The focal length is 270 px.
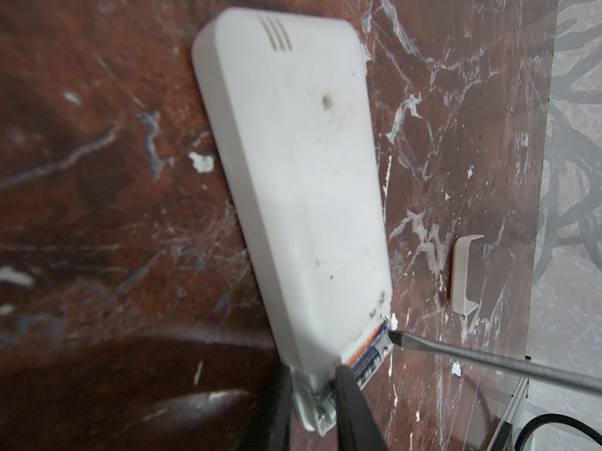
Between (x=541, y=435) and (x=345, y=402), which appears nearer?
(x=345, y=402)

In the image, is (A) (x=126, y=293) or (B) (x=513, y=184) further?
(B) (x=513, y=184)

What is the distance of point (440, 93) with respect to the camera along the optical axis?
168 mm

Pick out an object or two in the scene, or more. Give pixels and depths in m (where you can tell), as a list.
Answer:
- screwdriver blade (516, 363)
- loose white battery cover (465, 274): 0.197 m

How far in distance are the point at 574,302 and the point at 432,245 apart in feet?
1.782

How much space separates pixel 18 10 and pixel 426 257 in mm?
185

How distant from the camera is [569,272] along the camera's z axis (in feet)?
1.610

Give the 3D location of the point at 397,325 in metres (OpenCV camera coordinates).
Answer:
(0.056, 0.053, 0.152)

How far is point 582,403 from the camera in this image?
48.2 cm

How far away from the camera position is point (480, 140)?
0.227 m

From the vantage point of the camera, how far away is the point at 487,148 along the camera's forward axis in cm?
24.4

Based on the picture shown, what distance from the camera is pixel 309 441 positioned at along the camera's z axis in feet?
0.360

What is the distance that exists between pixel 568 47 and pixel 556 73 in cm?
4.2

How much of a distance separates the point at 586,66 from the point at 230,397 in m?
0.740

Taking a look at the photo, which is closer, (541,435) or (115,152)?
(115,152)

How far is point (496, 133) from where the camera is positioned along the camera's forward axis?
25.9 centimetres

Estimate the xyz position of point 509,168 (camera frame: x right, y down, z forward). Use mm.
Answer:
(246, -62, 308)

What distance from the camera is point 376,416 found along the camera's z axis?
144mm
